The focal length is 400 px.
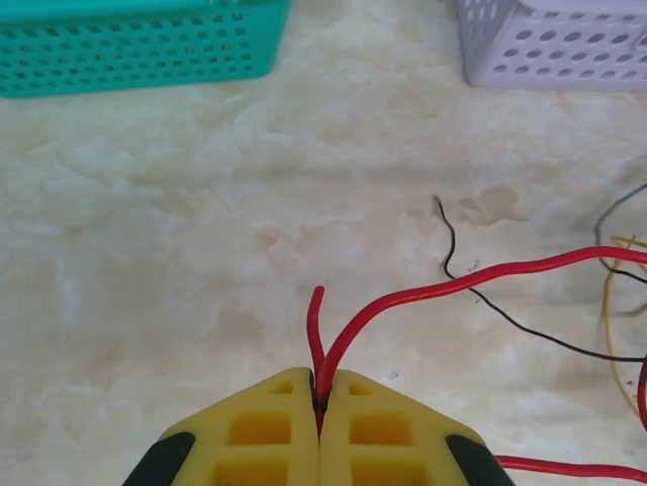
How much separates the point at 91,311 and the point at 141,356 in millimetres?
41

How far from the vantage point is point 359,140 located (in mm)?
272

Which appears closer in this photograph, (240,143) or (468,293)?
(468,293)

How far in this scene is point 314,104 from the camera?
0.280 metres

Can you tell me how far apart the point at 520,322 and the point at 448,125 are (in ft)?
0.460

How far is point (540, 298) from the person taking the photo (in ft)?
0.800

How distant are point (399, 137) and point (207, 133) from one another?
5.19 inches

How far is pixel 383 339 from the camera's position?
0.766 ft

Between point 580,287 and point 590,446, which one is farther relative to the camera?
point 580,287

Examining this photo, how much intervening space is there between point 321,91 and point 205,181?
10.5 centimetres

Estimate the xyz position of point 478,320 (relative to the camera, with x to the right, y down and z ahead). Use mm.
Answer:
(97, 45, 238)

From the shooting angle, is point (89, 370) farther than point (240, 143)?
No

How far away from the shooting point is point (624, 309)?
0.798 ft

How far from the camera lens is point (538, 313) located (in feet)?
0.791

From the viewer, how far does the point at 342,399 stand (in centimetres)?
7.7

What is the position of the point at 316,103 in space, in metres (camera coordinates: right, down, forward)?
(0.000, -0.100, 0.280)

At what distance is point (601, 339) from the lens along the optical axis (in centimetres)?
23.7
